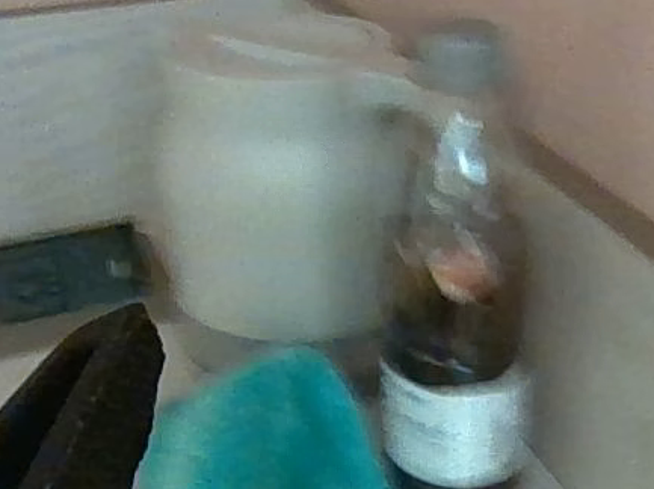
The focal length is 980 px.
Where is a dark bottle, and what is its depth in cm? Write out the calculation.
Position in the image: (456, 289)
Edge pixels: (390, 277), (524, 277)
Size in pixels = 524 − 390 = 134 px
True size ≈ 5.3 cm
Distance from the camera = focal length × true size / size in pixels = 980 × 5.3 / 134 = 38.8 cm
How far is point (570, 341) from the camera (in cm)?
44.7
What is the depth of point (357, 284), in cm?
50.4
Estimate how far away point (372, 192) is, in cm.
48.3
